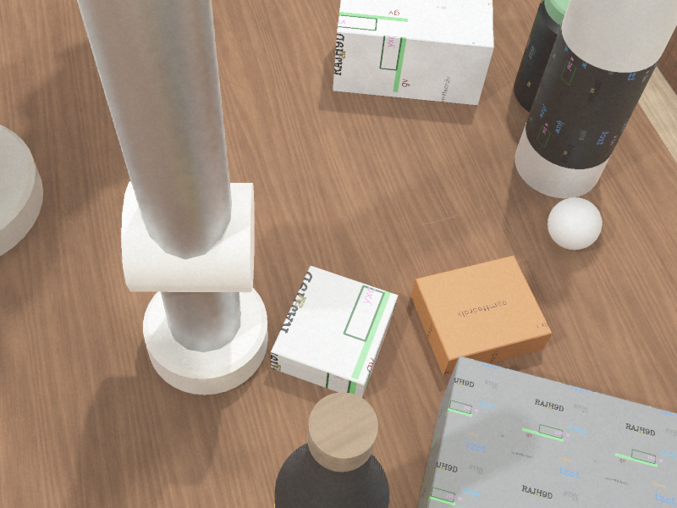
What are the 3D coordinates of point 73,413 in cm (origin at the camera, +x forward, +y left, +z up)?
(60.1, 18.8, -11.3)

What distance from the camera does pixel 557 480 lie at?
0.511 m

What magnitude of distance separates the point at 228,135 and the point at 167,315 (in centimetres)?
22.4

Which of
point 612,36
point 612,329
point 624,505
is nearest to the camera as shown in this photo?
point 624,505

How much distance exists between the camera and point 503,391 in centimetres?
54.1

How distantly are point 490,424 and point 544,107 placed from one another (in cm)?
27.5

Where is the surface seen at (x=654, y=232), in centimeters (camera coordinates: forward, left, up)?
(71.9, -26.8, 1.8)

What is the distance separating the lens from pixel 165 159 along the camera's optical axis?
0.398 meters

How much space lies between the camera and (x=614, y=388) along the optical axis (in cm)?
63.7

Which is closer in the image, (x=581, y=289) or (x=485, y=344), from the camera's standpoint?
(x=485, y=344)

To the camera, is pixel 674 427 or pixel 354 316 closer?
pixel 674 427

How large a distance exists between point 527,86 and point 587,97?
133 mm

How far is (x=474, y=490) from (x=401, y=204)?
283 mm

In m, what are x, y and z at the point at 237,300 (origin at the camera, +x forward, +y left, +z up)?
(0.574, 0.068, -0.032)

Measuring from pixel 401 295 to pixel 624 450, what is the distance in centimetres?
21.4

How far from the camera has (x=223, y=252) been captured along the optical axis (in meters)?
0.490

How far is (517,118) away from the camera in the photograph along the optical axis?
78.2 centimetres

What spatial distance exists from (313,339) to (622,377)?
0.237 meters

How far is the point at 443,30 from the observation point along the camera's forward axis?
0.734 meters

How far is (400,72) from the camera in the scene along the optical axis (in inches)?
29.92

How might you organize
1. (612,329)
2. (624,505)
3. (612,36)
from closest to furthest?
(624,505)
(612,36)
(612,329)

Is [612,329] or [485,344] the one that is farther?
[612,329]

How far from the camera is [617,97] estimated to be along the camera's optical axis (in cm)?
63.0
